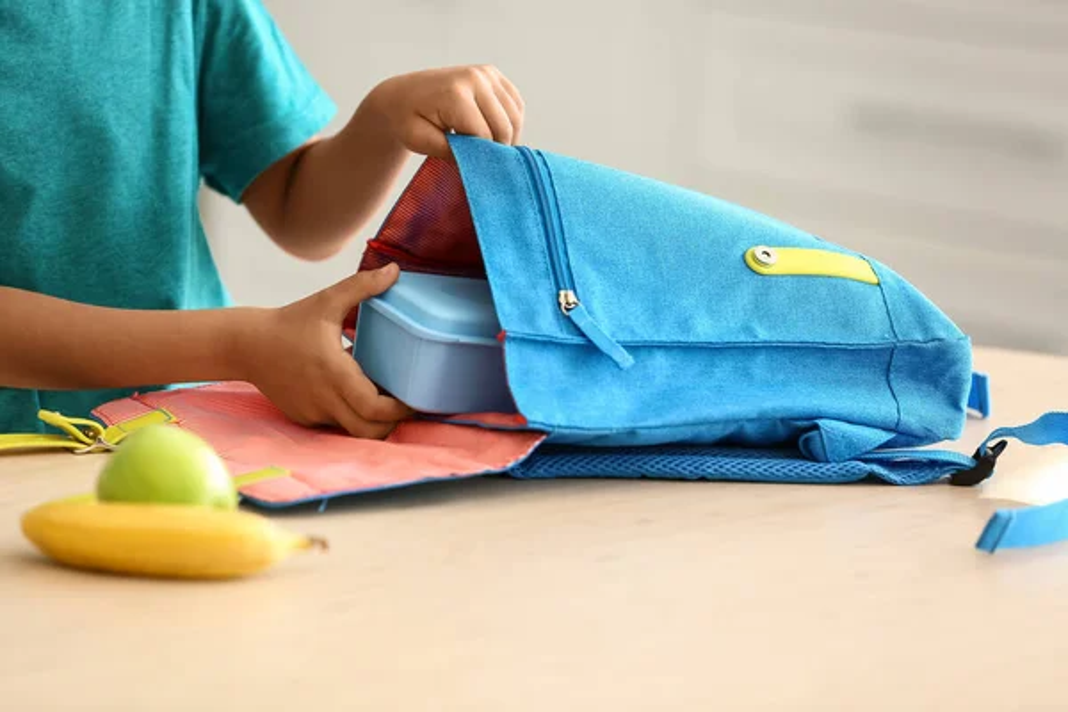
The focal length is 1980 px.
**Question:** From this photo, how wide is the blue lunch box? I need it in centimetres. A rough figure will do.
**Answer:** 12cm.

**Question:** What's the range from the camera to the banana? I need it in centimetres. A rough figure will do.
**Answer:** 104cm.

**Question:** I'm trying to tell which is farther from the camera, the blue lunch box or the green apple.
**Answer:** The blue lunch box.

**Question:** What's the grasp width for the banana? I need it in centimetres. A rough figure will do.
**Answer:** 4cm.

**Question:** how long is the banana actually, not in the image
I need it in centimetres. A rough figure will do.
**Answer:** 16cm.

